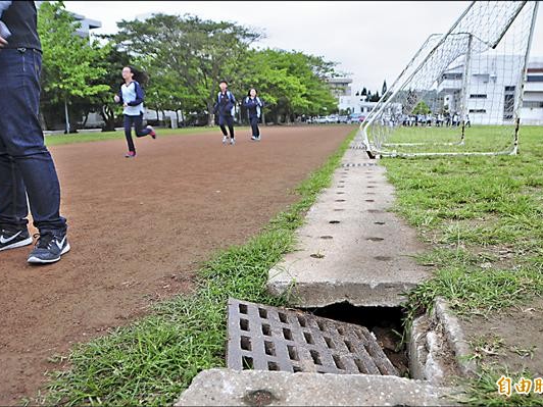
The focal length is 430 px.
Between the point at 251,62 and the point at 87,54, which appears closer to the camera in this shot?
the point at 87,54

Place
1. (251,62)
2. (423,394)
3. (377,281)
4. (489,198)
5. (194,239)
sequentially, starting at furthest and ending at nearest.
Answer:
(251,62) → (489,198) → (194,239) → (377,281) → (423,394)

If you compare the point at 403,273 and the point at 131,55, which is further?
the point at 131,55

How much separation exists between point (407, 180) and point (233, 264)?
113 inches

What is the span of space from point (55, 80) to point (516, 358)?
97.3ft

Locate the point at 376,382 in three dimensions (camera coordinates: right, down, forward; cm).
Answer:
(29, 50, 120)

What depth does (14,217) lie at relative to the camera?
253cm

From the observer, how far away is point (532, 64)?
197 ft

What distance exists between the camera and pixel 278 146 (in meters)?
12.2

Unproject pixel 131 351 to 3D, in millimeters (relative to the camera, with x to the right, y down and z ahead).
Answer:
(-467, 492, 1447)

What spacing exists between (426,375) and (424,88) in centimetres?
849

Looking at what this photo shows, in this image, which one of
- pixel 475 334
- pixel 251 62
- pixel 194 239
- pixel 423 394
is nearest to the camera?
pixel 423 394

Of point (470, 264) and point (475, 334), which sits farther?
point (470, 264)

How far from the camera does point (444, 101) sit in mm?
10410

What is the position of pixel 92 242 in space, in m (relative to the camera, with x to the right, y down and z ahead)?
(-1.15, 0.25, 2.80)

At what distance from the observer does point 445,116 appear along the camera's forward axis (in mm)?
10943

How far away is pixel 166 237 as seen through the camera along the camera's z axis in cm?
291

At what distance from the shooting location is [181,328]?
1.59 m

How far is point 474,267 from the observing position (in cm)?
201

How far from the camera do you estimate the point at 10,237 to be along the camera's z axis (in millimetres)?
2547

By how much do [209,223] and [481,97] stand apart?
28.1ft

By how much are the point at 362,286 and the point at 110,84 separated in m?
29.4

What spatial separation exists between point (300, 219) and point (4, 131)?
1871 mm
